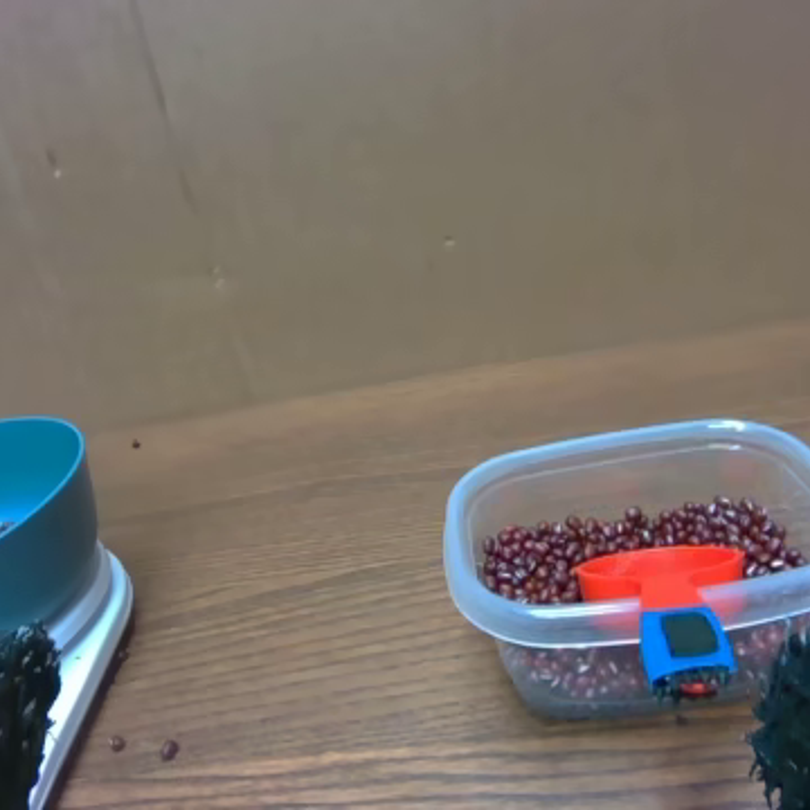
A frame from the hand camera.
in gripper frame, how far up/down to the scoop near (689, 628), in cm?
down by 7.1
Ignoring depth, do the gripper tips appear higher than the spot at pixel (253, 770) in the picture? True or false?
True
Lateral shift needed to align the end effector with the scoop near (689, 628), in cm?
right by 7.6
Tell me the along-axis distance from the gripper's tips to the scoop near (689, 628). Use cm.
8.7
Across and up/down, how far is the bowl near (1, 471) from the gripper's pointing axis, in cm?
left by 24.9, down by 14.5
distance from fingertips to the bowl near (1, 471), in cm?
41.7
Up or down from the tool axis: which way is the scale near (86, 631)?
down
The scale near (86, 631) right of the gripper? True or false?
False
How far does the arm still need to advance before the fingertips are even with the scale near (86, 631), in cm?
21.2
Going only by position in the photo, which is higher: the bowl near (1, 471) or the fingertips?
The bowl near (1, 471)
